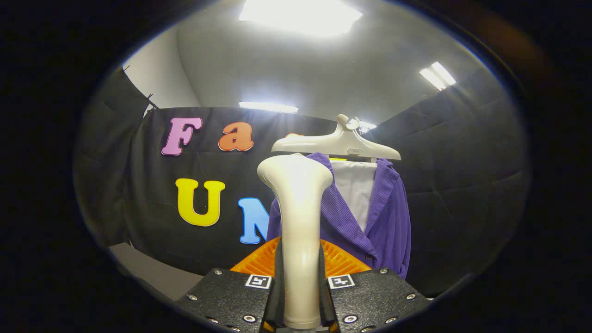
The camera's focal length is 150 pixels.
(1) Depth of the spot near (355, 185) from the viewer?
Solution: about 32.8 cm
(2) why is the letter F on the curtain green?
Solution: The F isn't green, it's pink.
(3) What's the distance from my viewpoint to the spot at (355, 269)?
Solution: about 7.9 cm
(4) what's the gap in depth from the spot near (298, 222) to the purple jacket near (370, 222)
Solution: about 16.3 cm
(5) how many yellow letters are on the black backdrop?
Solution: just one
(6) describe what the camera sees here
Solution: A gripper holds a white object with a rounded head in front of a purple garment on a pale hanger, with colorful letters on a black backdrop behind.
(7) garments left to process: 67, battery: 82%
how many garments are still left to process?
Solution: 67 garments
